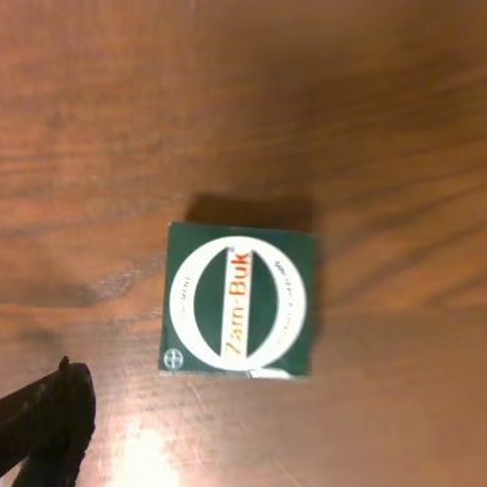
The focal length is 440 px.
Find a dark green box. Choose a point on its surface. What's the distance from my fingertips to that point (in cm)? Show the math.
Where the fingertips would meet: pixel (307, 402), depth ≈ 9.5 cm
Dark green box: pixel (238, 310), depth ≈ 18.4 cm
Ahead = object depth - fingertip depth = 18.4 - 9.5 = 8.9 cm
Right of the fingertips ≈ -2.9 cm
Down from the fingertips ≈ -0.6 cm
Distance = √(ahead² + right² + down²) = √(8.9² + (-2.9)² + (-0.6)²) = 9.4 cm
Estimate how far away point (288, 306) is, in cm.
18.5
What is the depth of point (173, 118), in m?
0.210
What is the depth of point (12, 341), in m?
0.201
